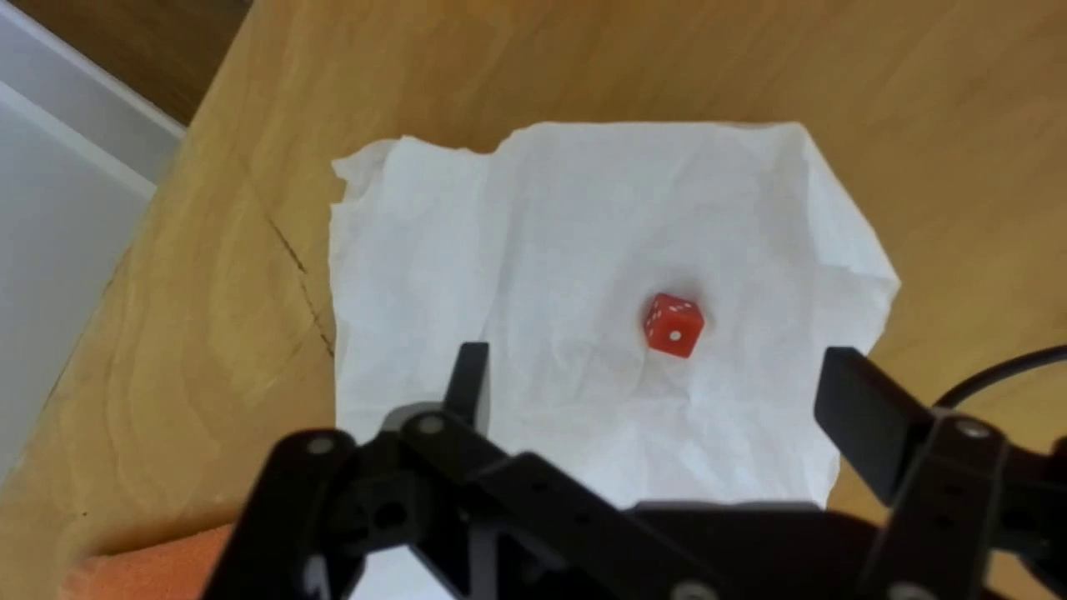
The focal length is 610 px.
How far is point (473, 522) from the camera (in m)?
0.095
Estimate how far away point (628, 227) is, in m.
0.202
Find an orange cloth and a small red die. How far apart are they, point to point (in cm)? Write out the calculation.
Orange cloth: at (161, 572), depth ≈ 26.2 cm
Small red die: at (672, 322), depth ≈ 20.4 cm
Gap in the image plane ≈ 23.3 cm
Depth gap = 26.2 - 20.4 = 5.8 cm
Straight-line distance = √(gap in the image plane² + depth gap²) = √(23.3² + 5.8²) = 24.0 cm
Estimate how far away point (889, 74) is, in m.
0.183
